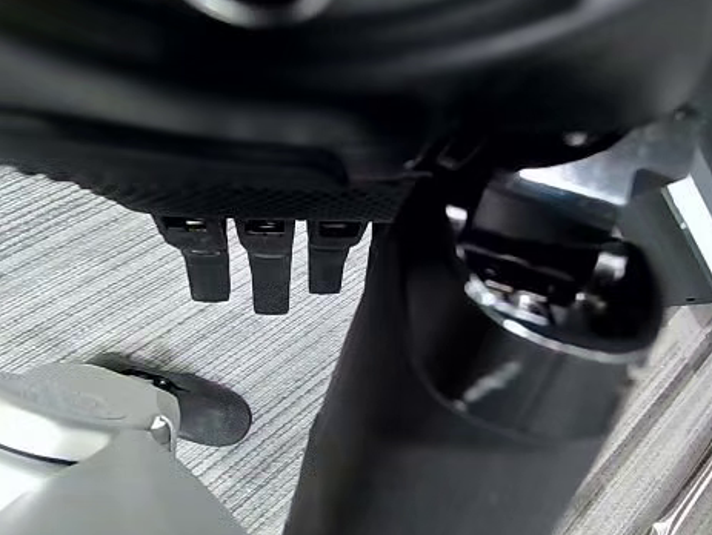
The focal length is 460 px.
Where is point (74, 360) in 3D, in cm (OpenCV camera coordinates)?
(-33.1, 10.9, 53.5)

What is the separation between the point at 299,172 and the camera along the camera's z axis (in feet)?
0.223

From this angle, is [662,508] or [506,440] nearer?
[506,440]

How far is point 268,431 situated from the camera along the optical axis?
61.1cm

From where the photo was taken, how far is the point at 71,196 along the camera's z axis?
1.775 ft

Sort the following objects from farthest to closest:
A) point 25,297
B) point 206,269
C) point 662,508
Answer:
point 662,508
point 25,297
point 206,269

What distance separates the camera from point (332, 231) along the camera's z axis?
140mm

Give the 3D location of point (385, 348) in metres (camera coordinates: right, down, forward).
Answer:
(0.004, 0.012, 0.070)

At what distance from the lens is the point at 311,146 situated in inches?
2.44

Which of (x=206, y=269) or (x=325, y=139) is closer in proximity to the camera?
(x=325, y=139)

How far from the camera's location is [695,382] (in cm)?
83.3

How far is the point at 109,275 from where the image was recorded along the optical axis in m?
0.552

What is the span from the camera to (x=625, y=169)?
6.4 centimetres

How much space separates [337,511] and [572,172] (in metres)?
0.066

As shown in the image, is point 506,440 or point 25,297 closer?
point 506,440

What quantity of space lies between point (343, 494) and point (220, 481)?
583mm

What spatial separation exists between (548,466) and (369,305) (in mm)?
34

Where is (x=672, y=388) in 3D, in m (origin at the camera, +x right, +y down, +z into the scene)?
(0.534, 0.204, 0.805)

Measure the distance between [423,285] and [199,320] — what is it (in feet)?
1.851

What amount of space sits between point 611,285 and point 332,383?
0.159ft

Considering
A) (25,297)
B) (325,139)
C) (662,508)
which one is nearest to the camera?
(325,139)

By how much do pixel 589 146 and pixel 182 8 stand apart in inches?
2.10

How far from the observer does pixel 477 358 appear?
6.1cm
